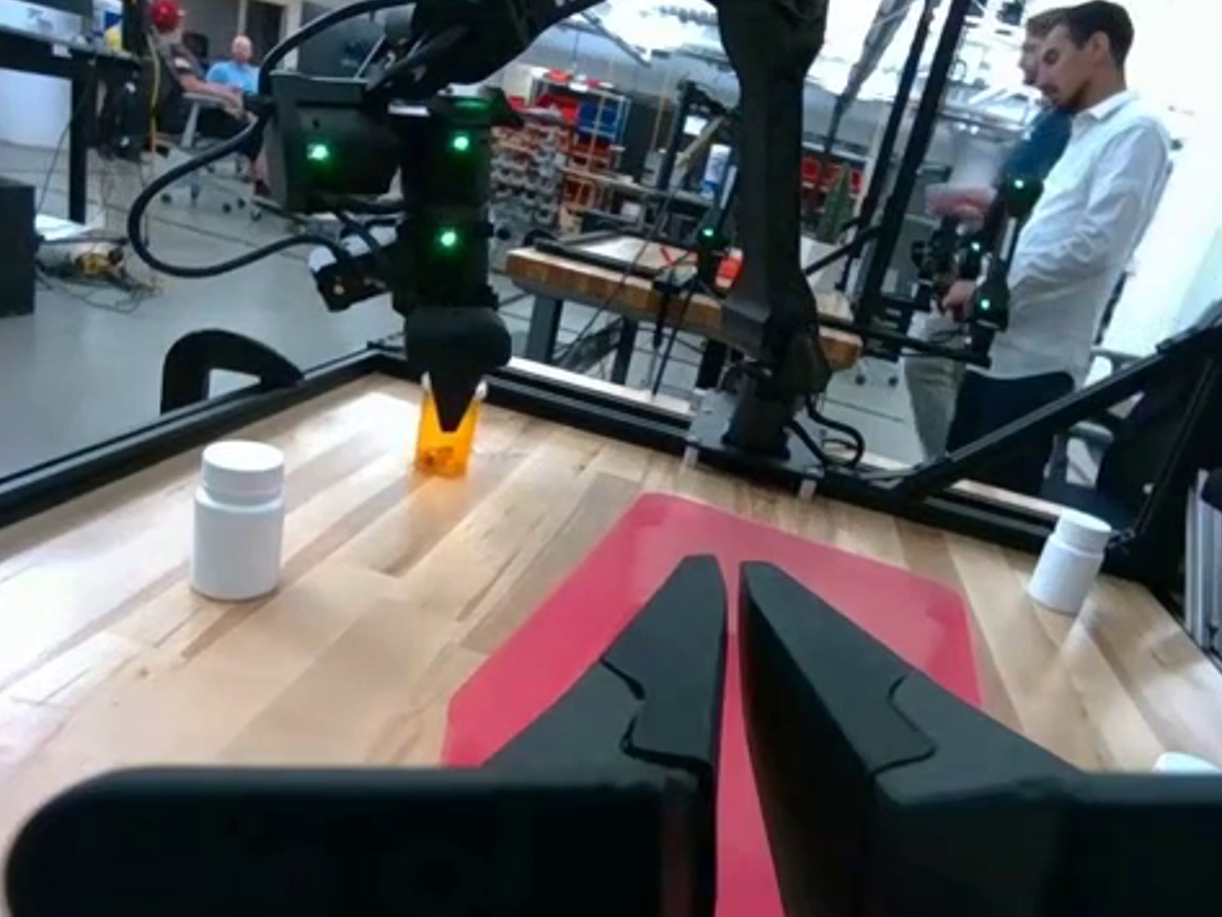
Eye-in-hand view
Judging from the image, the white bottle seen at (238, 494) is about 78 millimetres long.
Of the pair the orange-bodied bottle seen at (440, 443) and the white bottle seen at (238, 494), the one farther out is the orange-bodied bottle.
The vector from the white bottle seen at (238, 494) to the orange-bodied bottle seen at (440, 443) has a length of 218 millimetres.
